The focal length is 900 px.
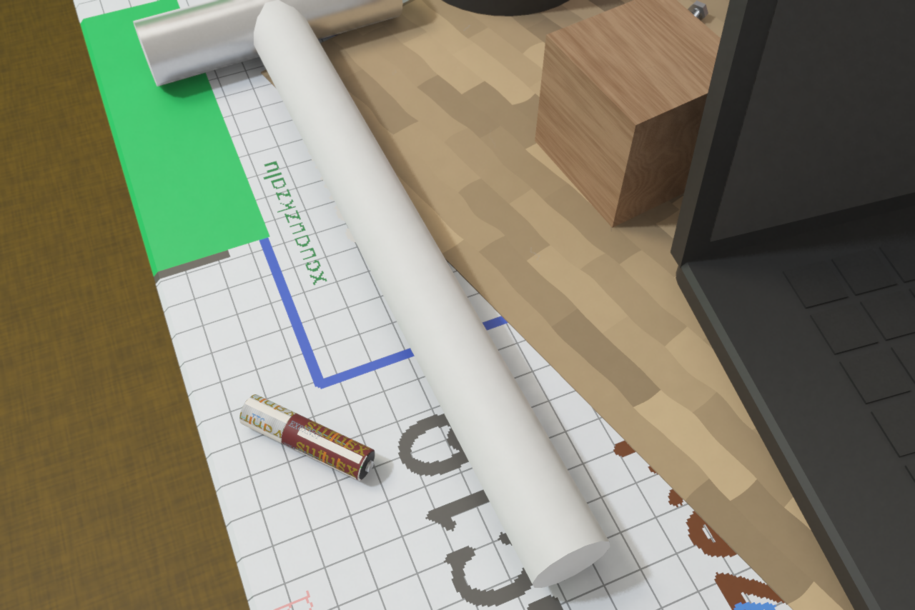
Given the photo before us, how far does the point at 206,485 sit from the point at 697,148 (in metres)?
1.04

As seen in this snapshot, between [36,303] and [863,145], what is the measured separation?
4.301 feet

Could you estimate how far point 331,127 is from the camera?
13.16 inches

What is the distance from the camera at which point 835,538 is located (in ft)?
0.85

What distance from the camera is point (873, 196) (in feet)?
1.05

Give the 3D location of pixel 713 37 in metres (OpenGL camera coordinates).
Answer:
(0.091, 0.095, -0.322)

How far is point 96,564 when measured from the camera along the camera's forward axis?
1.13 m

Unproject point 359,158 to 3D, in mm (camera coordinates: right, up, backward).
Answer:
(-35, 52, -325)

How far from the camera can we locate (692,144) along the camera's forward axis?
1.070ft

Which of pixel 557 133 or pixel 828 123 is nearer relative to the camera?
pixel 828 123

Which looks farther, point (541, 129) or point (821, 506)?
point (541, 129)

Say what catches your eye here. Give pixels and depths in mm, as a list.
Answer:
- battery [307, 436]: 279 mm

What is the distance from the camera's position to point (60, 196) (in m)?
1.48

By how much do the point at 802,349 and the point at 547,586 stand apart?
4.52 inches

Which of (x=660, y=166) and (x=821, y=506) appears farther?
(x=660, y=166)

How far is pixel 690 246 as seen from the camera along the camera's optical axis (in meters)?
0.31

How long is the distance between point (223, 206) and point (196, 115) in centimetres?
5.3

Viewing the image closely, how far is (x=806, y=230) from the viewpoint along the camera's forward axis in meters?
0.32
